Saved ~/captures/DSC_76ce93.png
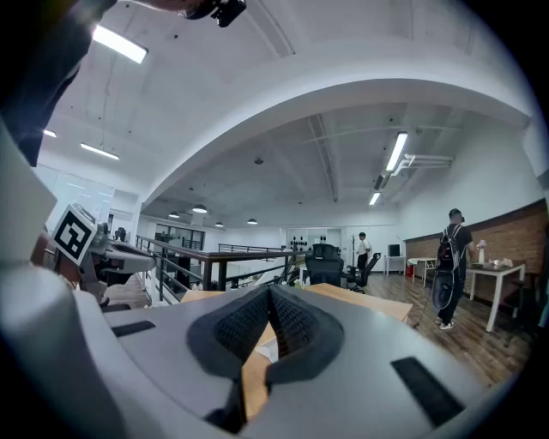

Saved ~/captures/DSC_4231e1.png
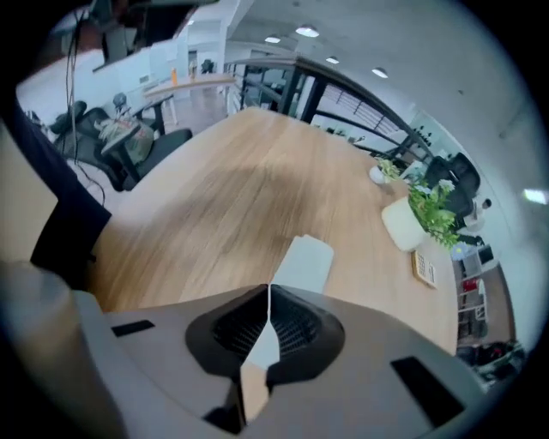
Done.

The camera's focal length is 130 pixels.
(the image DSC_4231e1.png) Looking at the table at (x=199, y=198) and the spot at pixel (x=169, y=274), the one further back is the table at (x=199, y=198).
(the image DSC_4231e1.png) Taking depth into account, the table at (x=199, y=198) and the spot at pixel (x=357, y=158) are 0.53 meters apart.
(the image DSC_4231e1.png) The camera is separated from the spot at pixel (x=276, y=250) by 0.18 meters.
